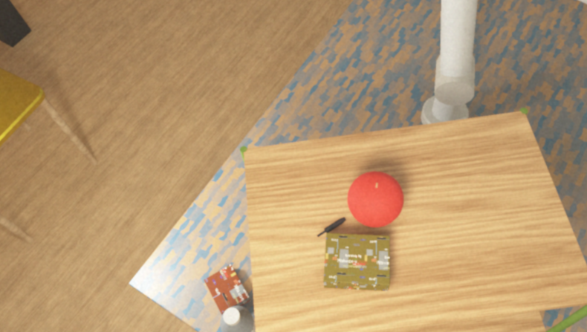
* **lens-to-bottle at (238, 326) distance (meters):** 0.98
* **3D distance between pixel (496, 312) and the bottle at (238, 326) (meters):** 0.49
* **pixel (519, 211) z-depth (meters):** 0.73
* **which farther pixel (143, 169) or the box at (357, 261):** pixel (143, 169)
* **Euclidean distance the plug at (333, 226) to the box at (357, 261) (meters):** 0.07
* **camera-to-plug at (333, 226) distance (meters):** 0.74
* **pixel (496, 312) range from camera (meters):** 0.67
